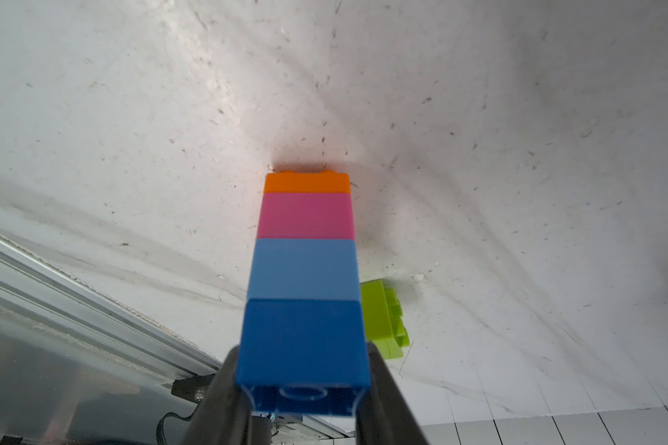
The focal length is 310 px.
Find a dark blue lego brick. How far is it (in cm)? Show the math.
Position in the image: (302, 366)
Edge pixels: (238, 356), (367, 358)
Size in pixels = √((367 − 238)² + (358 − 356)²) = 129 px
Physical size ≈ 3.1 cm
Distance = focal length × physical size ÷ size in pixels = 310 × 3.1 ÷ 129 = 7.4 cm
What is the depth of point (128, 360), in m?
0.266
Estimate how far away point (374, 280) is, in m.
0.180
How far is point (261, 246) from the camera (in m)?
0.092
